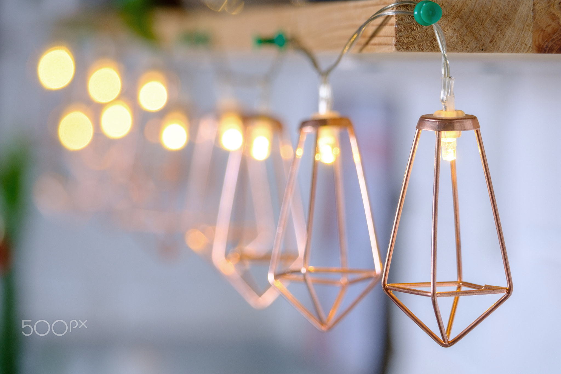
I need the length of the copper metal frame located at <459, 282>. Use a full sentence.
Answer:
The longest measurement of the copper metal frame located at <459, 282> is around 6.6 centimetres.
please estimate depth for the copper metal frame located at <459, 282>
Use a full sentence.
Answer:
As far as I can tell, the copper metal frame located at <459, 282> is 23.0 centimetres from the camera.
